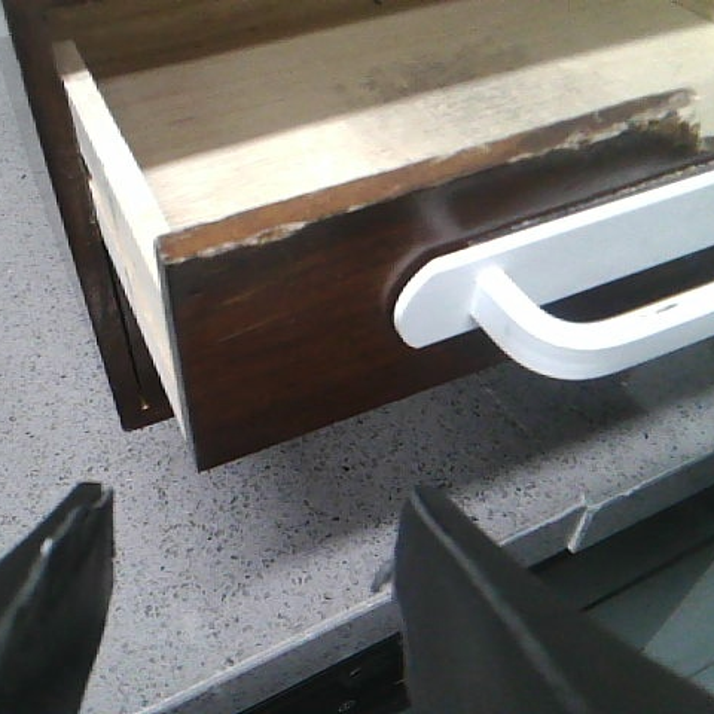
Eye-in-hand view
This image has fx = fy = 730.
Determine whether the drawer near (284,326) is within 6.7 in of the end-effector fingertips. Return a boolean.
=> True
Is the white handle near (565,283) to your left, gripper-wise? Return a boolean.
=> False
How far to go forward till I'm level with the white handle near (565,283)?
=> 0.094 m.
